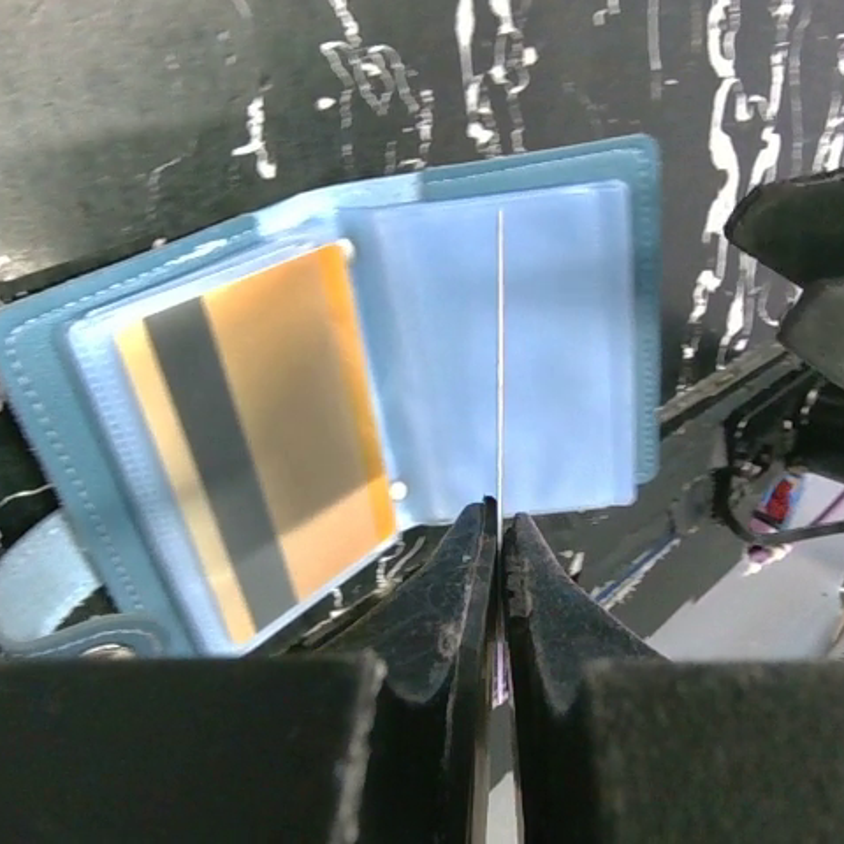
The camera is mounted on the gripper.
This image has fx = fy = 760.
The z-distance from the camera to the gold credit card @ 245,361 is 0.16 meters.
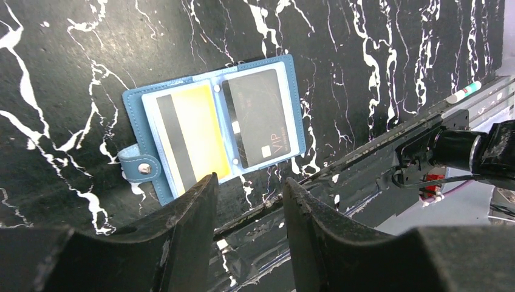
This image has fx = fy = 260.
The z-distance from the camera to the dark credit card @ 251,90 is 0.24 meters.
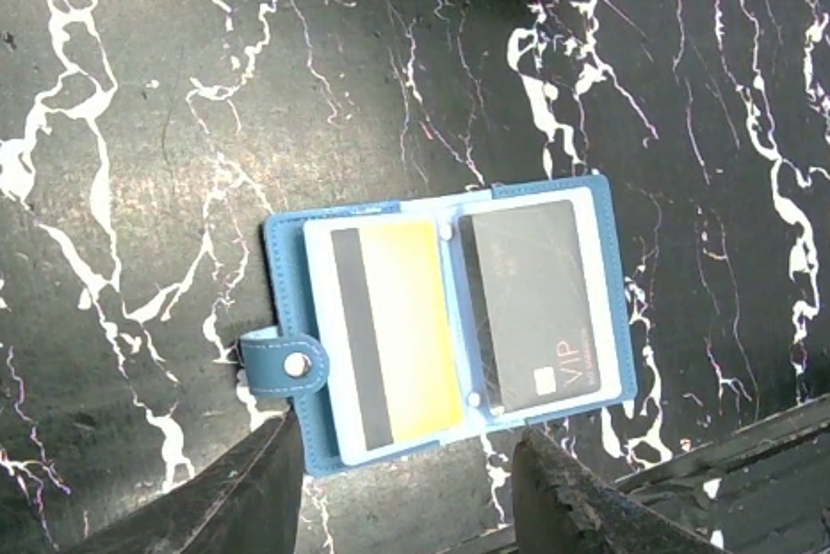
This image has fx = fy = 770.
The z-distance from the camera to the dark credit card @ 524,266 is 0.33 meters.
